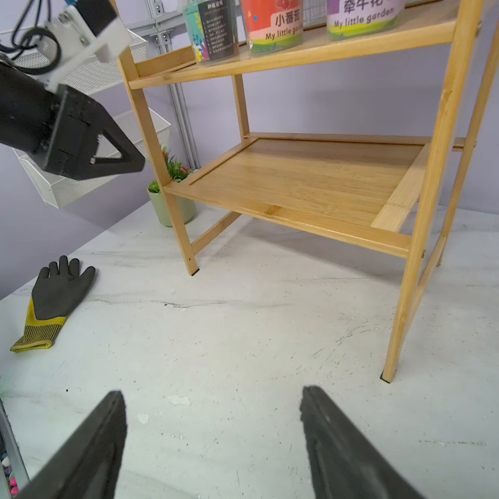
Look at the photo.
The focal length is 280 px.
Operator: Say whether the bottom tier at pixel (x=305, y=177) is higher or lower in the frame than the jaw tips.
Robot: higher
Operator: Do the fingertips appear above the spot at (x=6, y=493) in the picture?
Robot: yes
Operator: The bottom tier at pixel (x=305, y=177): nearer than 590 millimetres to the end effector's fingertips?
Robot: yes
